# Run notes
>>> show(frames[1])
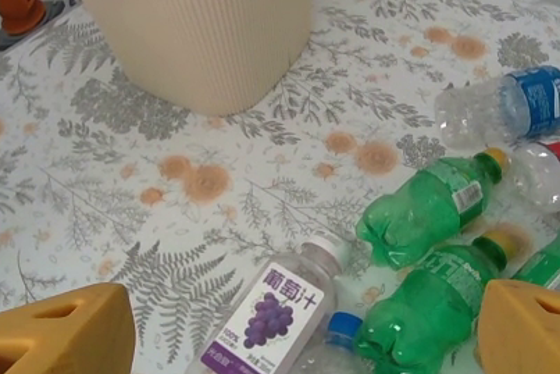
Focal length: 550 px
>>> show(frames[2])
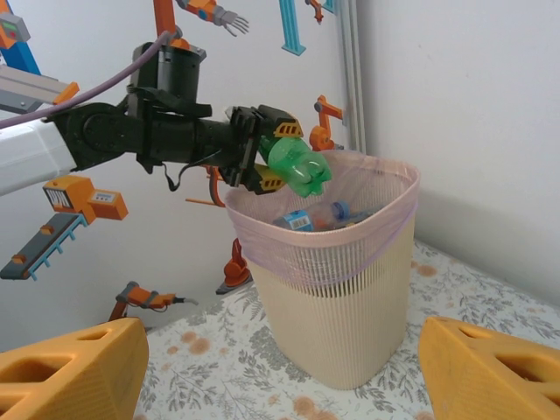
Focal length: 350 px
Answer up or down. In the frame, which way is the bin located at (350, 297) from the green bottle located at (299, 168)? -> Down
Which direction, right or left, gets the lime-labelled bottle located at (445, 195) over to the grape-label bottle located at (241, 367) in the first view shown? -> Left
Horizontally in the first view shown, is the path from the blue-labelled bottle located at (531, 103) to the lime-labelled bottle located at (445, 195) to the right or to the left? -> Left
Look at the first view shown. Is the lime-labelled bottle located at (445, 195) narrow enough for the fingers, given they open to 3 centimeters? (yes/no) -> No
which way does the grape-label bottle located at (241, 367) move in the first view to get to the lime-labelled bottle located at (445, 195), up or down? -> Up
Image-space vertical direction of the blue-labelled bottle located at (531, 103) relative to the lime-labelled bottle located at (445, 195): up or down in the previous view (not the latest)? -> Up
